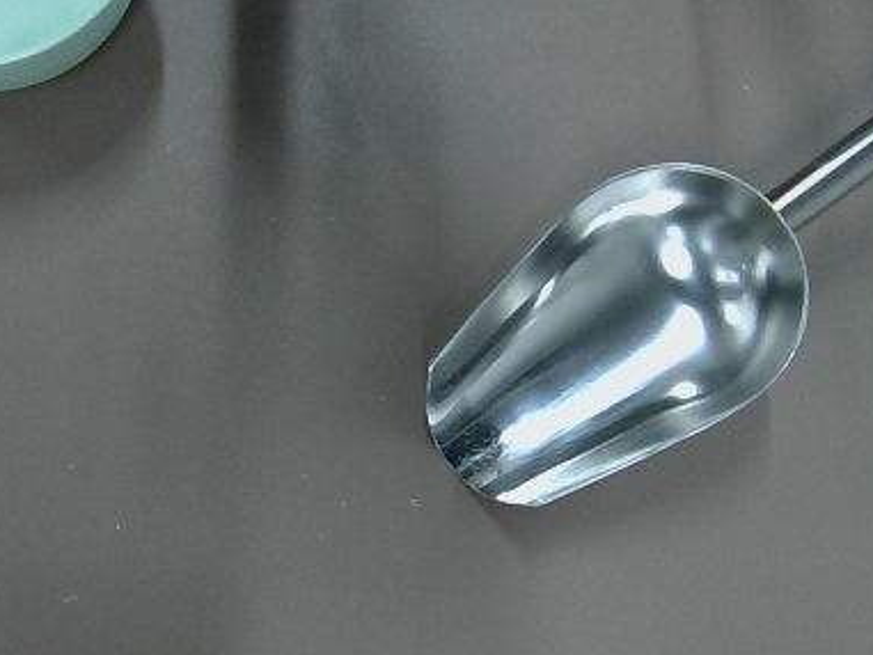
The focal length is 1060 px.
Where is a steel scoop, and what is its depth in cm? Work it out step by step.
Position in the image: (651, 317)
Edge pixels: (665, 166), (773, 381)
Span in pixels = sqrt((773 - 665)^2 + (381 - 166)^2) = 241 px
Real span ≈ 9.0 cm
Distance from the camera = focal length * real span / span in pixels = 1060 * 9.0 / 241 = 39.6 cm
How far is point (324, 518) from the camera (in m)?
0.411
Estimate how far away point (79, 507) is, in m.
0.410
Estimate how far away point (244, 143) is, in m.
0.436
